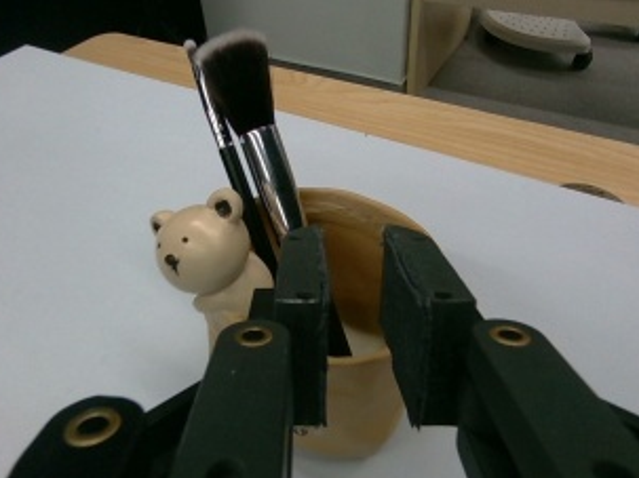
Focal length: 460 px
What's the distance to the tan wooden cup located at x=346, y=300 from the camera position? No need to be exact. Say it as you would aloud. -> two hundred two millimetres
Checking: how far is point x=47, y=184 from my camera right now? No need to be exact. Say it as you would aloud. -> three hundred nine millimetres
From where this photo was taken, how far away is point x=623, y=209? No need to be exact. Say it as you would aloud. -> two hundred fifty-six millimetres
